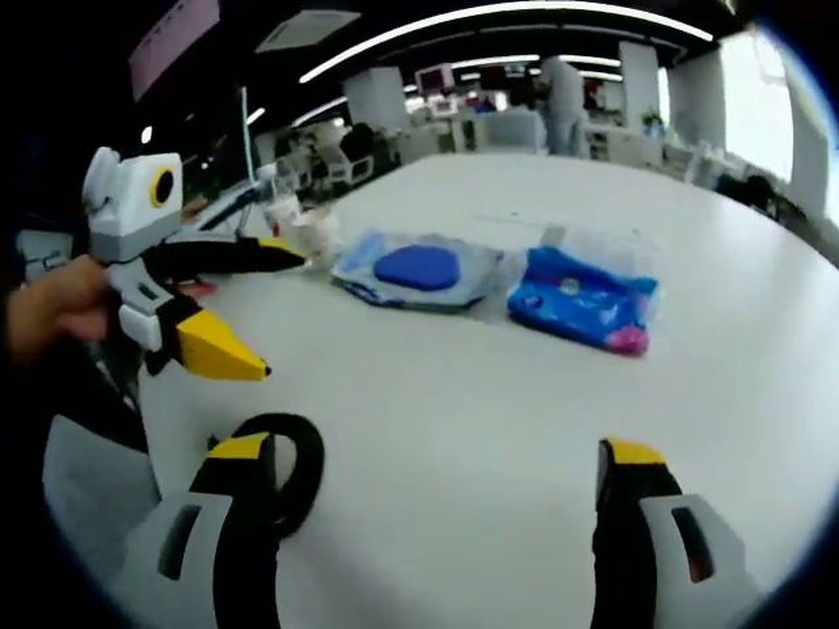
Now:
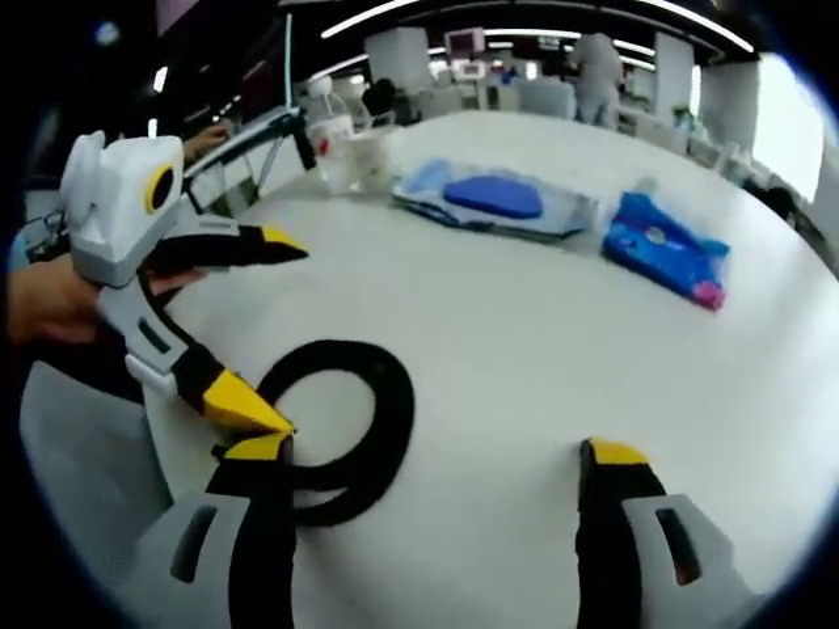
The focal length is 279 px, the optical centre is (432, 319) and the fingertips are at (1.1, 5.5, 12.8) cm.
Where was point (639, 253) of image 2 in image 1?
[545, 312]
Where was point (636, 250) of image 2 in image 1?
[542, 309]
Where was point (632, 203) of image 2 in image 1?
[539, 258]
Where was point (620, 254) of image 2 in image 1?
[525, 317]
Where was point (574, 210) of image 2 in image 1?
[487, 273]
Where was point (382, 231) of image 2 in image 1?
[320, 314]
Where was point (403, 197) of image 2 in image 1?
[339, 277]
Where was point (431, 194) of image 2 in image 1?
[364, 272]
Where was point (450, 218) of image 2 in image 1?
[374, 297]
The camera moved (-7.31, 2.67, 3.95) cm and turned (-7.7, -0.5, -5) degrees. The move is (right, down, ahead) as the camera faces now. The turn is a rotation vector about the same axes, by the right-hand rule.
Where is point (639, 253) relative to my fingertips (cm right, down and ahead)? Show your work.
Same point in image 1: (545, 312)
Lens distortion: too large to triangulate
Depth ≈ 18.0 cm
Right of the camera ≈ 17.2 cm
Down from the camera ≈ -5.5 cm
Offset = (right, down, depth) - fingertips = (17.2, -5.5, 18.0) - (1.1, 5.5, 12.8) = (16.1, -11.0, 5.2) cm
Would closing now pinch that exact spot? no
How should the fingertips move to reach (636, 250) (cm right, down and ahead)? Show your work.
Same point in image 1: (542, 309)
Lens distortion: too large to triangulate
Depth ≈ 18.2 cm
Right of the camera ≈ 17.1 cm
Down from the camera ≈ -5.7 cm
Offset = (right, down, depth) - fingertips = (17.1, -5.7, 18.2) - (1.1, 5.5, 12.8) = (16.0, -11.2, 5.4) cm
Would closing now pinch that exact spot? no
